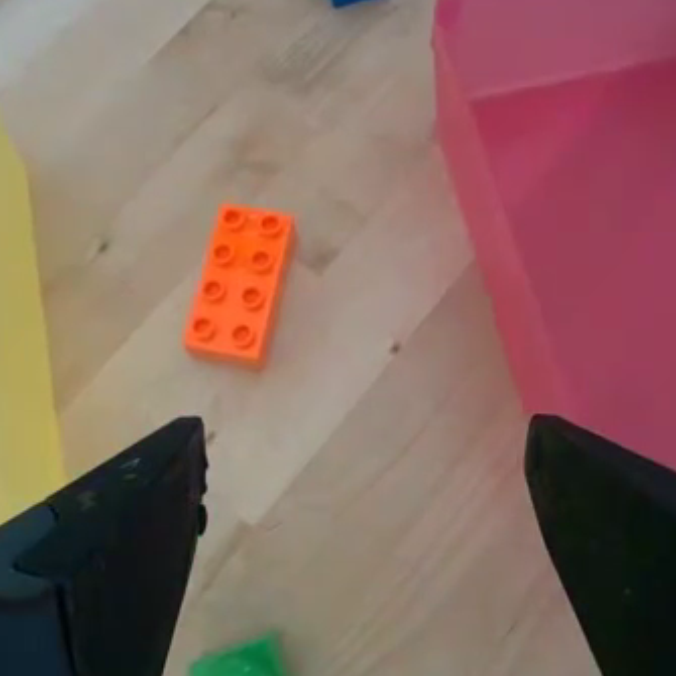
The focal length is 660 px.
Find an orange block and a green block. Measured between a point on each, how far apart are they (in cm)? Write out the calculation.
Orange block: at (239, 293), depth ≈ 26.1 cm
Green block: at (251, 668), depth ≈ 21.9 cm
Offset in the image plane ≈ 12.9 cm
Depth offset = 26.1 - 21.9 = 4.2 cm
Distance = √(offset in the image plane² + depth offset²) = √(12.9² + 4.2²) = 13.6 cm
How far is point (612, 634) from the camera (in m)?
0.083
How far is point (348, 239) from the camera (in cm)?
28.6
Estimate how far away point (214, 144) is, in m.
0.304
